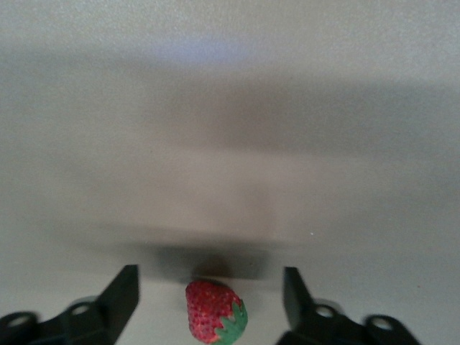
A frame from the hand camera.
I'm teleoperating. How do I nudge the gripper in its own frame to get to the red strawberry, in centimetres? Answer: 0.3 right, then 1.6 down, then 1.6 back
